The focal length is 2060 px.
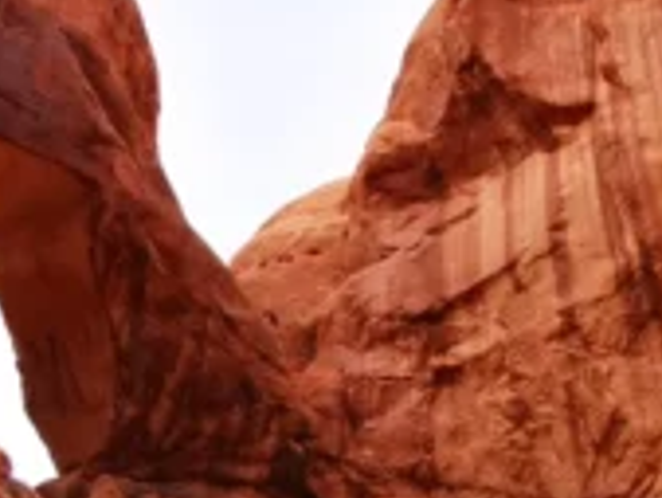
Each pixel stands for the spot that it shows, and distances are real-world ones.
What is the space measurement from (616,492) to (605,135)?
4.55 metres

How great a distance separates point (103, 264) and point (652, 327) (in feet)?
22.4

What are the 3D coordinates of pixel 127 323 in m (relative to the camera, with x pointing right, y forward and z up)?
(-2.31, 23.90, -0.84)

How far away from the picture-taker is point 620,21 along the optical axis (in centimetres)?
2709

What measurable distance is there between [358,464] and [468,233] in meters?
3.48

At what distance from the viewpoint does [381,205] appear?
2818 centimetres

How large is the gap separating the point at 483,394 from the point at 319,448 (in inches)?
90.5

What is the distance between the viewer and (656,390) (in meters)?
25.1

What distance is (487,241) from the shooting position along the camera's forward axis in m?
26.7

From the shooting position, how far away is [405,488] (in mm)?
25708

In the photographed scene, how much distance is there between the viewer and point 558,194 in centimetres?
2632

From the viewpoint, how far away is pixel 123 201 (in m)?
23.4

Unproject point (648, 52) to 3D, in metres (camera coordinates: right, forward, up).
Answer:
(4.12, 26.51, 2.54)

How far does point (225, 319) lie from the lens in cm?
2453

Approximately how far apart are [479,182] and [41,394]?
6.45 metres

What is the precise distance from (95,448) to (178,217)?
9.38ft

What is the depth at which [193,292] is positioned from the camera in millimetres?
24132

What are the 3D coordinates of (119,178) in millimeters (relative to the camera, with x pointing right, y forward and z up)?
(-2364, 23465, 800)
